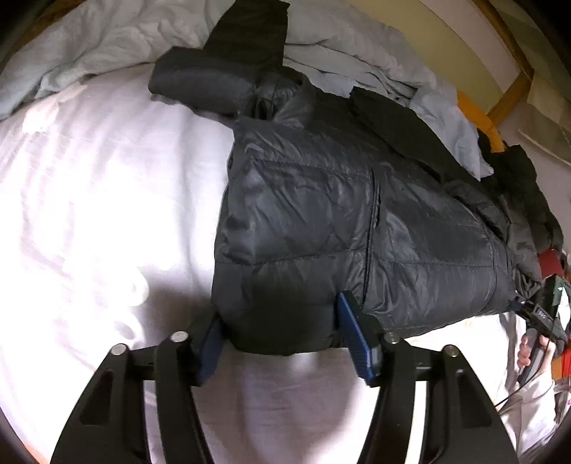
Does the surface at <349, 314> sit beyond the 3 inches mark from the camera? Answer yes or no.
Yes.

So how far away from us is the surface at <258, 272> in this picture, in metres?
Somewhere near 0.102 metres.

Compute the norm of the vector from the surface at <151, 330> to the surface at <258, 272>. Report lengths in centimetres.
roughly 6.2 centimetres

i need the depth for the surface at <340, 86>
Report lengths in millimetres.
Looks like 374 millimetres.

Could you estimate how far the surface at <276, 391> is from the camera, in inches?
About 3.7 inches from the camera.

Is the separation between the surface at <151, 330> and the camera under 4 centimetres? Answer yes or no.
No.

